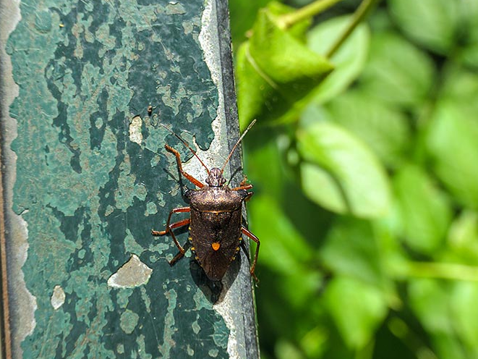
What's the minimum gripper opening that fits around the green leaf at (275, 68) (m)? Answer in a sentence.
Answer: I'd put it at 0.014 meters.
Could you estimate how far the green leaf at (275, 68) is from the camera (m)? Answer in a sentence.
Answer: The depth is 0.118 meters.
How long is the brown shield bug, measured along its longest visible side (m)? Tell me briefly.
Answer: 0.019 meters, roughly.
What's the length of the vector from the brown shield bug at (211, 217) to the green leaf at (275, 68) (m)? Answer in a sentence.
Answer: I'd say 0.021 meters.
